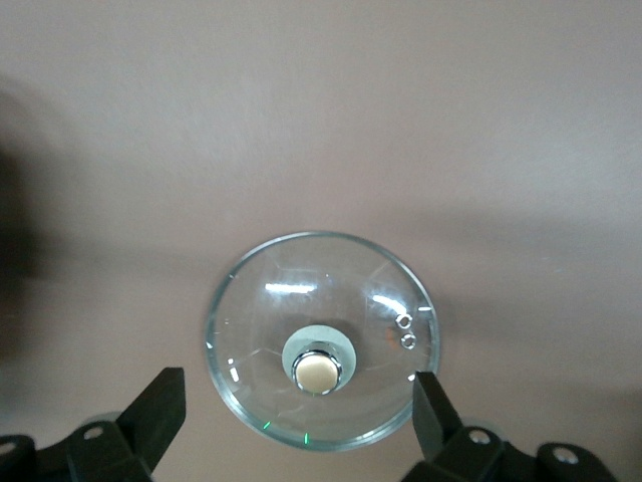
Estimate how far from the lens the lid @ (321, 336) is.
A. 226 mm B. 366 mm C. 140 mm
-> B
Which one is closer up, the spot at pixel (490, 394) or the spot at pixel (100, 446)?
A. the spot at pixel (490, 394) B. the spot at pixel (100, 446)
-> B
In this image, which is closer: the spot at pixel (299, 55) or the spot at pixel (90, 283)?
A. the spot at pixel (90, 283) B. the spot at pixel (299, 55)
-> B
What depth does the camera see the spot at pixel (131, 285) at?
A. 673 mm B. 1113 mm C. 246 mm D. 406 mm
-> D
